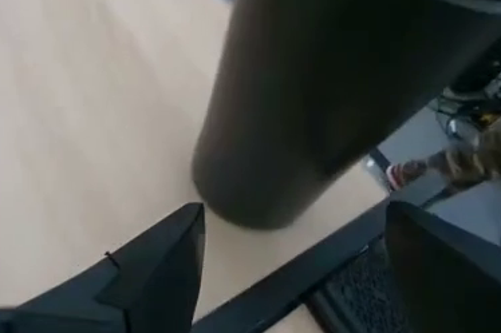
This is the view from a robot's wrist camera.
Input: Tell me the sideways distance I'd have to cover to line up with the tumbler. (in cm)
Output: right: 1.3
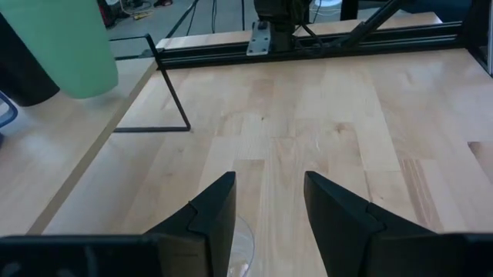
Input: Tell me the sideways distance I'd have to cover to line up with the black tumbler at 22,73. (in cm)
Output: left: 28.3
